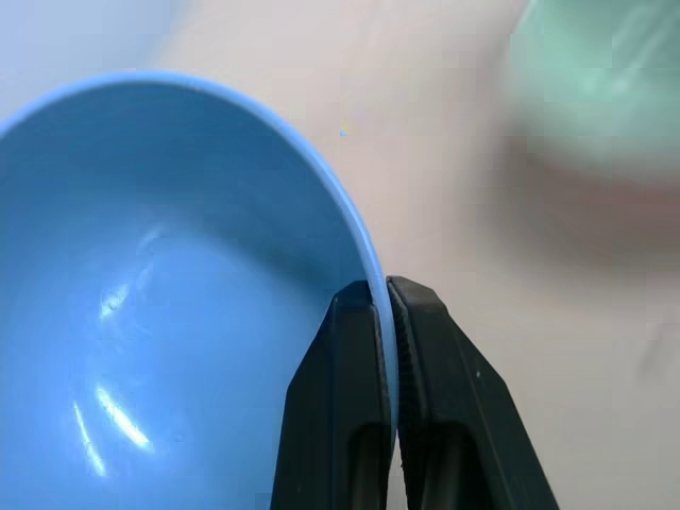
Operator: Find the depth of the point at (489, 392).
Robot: 0.064 m
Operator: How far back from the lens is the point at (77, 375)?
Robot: 0.137 m
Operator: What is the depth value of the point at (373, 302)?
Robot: 0.077 m
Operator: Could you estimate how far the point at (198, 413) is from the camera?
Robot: 0.129 m
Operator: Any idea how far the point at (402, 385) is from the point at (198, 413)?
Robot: 0.083 m
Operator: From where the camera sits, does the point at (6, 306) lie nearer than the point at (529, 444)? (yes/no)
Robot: no
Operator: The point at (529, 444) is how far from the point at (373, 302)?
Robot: 0.033 m
